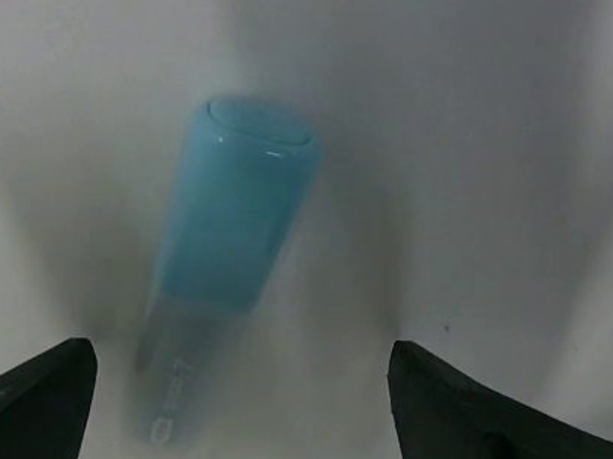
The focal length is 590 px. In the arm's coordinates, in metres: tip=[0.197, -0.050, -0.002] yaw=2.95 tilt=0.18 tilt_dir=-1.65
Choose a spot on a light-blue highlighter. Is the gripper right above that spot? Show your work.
Light-blue highlighter: pixel (220, 243)
Going straight down, the gripper lands at: (240, 341)
Offset right in the picture ≈ -0.003 m
Offset up in the picture ≈ 0.035 m
Picture right, in the arm's axes = (cos(yaw), sin(yaw)) = (cos(2.95), sin(2.95)) = (-0.982, 0.190)
Picture up, in the arm's axes = (-sin(yaw), cos(yaw)) = (-0.190, -0.982)
Move = offset right × picture right + offset up × picture up = -0.003 × (-0.982, 0.190) + 0.035 × (-0.190, -0.982) = (-0.004, -0.035) m
Target = tip + move = (0.197, -0.050) + (-0.004, -0.035) = (0.193, -0.085) m
Distance to move = √((-0.004)² + (-0.035)²) = 0.035 m
Lined up (within 0.02 m)? 0.035 ≥ 0.02, so no
